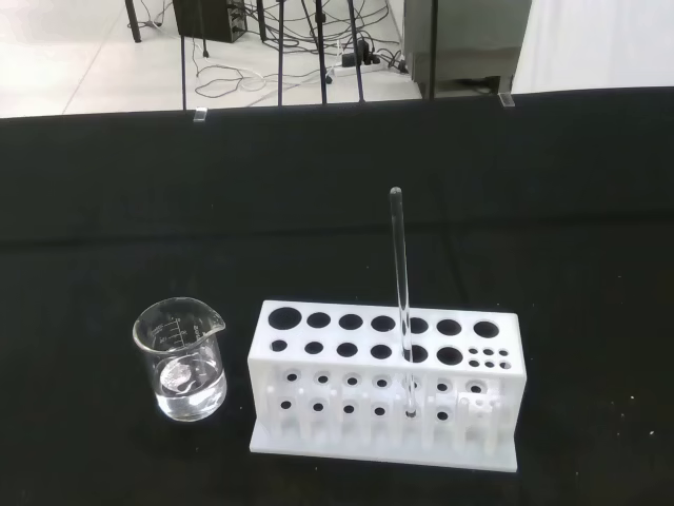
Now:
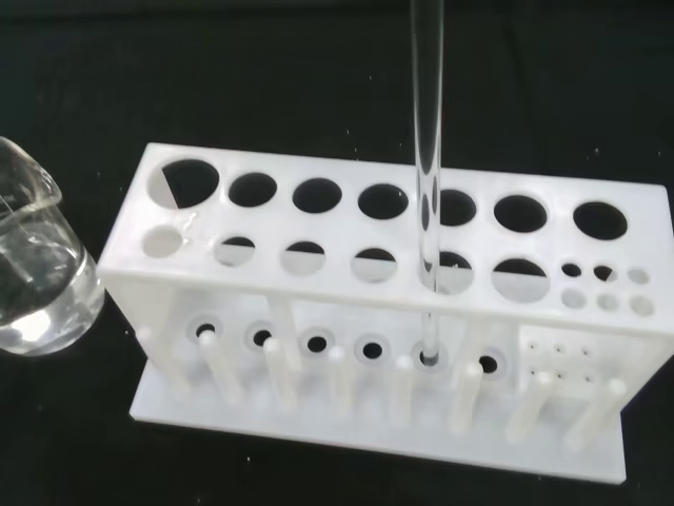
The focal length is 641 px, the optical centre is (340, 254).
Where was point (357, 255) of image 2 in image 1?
[373, 348]
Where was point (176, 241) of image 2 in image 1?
[284, 345]
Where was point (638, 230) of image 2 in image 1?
[504, 333]
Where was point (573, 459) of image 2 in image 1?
[489, 459]
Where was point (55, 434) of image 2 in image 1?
[207, 461]
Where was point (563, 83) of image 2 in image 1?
[479, 268]
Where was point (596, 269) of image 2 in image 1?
[484, 350]
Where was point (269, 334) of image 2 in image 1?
[321, 406]
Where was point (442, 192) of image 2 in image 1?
[411, 319]
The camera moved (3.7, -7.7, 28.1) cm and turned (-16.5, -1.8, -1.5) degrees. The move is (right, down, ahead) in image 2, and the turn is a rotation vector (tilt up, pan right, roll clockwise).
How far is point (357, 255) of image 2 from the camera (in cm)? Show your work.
Match in image 1: (373, 348)
Lens distortion: small
Without the rotation = (373, 348) rotated by (16.5, 1.8, 1.5) degrees = (393, 163)
Disparity in y = 163 - 255 = -92 px
Pixels from centre = 163 - 254 = -91 px
Depth = (focal length × move down - pixels from centre × move ahead) / disparity = (641 × (-7.7) - (-91) × 28.1) / (-92) = (-4935.7 - (-2557.1)) / (-92) = -2378.6 / (-92) = 25.9 cm
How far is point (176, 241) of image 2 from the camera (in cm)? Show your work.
Match in image 1: (284, 345)
Lens distortion: small
Without the rotation = (284, 345) rotated by (16.5, 1.8, 1.5) degrees = (304, 158)
Disparity in x = 304 - 176 = 128 px
Pixels from centre = 304 - 340 = -36 px
Depth = (focal length × move right - pixels from centre × move ahead) / disparity = (641 × 3.7 - (-36) × 28.1) / 128 = (2371.7 - (-1011.6)) / 128 = 3383.3 / 128 = 26.4 cm
